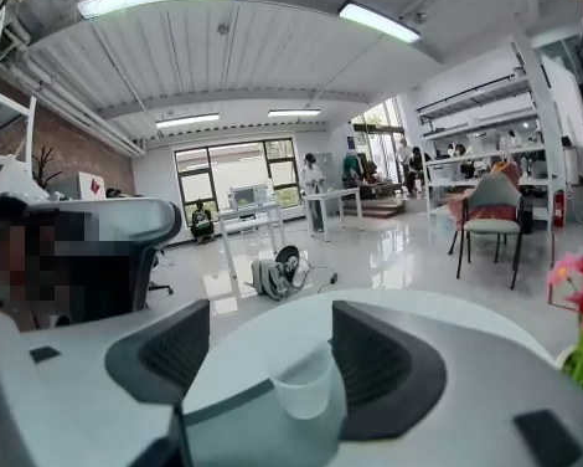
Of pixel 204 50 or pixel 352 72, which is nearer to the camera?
pixel 204 50

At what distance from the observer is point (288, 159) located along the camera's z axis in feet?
16.282

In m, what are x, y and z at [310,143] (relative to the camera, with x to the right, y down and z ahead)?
(0.609, -2.577, 5.069)

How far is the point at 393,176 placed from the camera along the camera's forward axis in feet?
18.577

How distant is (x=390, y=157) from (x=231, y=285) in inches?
234.31

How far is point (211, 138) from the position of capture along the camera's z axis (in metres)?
4.180

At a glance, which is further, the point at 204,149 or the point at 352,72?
the point at 204,149

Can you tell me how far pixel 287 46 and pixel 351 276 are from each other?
303.6 centimetres

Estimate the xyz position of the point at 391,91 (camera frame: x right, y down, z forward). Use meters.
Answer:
(2.459, -3.194, 3.476)

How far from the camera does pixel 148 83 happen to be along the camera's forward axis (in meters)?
1.774

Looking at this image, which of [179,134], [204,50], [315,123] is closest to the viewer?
[204,50]

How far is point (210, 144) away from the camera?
13.771ft

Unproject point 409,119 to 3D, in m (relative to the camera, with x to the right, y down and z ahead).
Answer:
(3.762, -3.326, 4.774)

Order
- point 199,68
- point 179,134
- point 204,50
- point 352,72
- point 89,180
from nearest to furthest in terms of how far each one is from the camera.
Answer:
point 89,180
point 204,50
point 199,68
point 352,72
point 179,134

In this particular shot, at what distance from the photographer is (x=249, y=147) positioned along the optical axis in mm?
4561

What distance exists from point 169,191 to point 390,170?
6577 millimetres

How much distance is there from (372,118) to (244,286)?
5.873 metres

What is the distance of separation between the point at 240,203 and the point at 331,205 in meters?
3.505

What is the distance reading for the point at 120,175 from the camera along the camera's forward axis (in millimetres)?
3013

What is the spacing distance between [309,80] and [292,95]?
0.453m

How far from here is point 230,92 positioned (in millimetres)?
2660

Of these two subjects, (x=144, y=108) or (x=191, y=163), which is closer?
(x=144, y=108)

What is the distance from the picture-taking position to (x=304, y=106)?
3877mm
